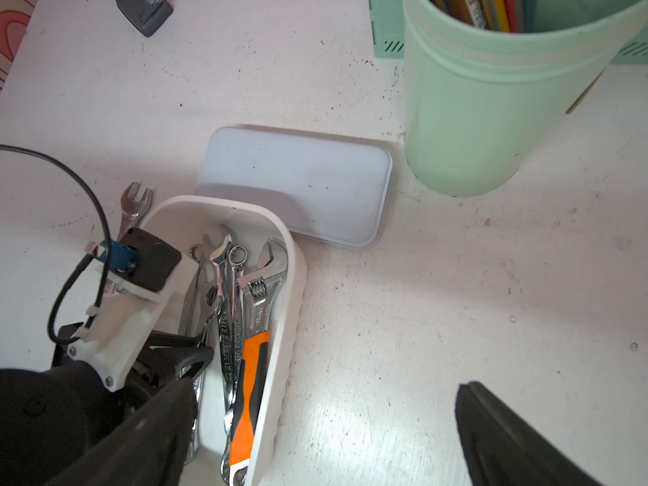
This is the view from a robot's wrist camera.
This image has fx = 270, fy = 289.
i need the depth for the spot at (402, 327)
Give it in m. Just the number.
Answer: 0.244
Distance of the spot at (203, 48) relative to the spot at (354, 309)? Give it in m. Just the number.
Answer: 0.386
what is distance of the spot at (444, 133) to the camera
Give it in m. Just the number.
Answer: 0.175
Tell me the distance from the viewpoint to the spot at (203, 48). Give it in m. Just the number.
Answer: 0.382
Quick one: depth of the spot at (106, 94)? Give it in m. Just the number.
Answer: 0.421
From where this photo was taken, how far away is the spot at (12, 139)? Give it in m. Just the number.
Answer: 0.463
